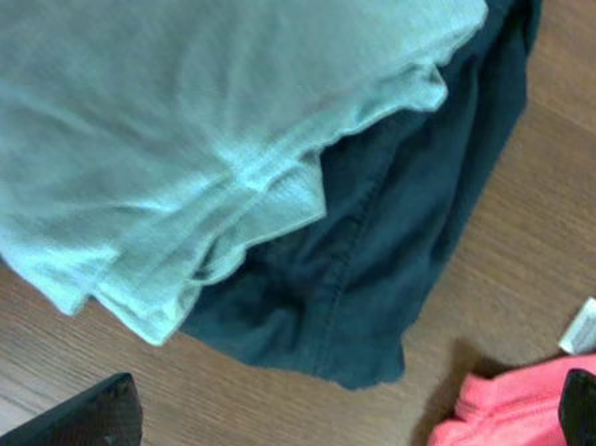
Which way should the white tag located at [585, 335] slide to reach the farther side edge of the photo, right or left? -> left
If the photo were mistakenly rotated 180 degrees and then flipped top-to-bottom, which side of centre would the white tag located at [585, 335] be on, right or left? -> left
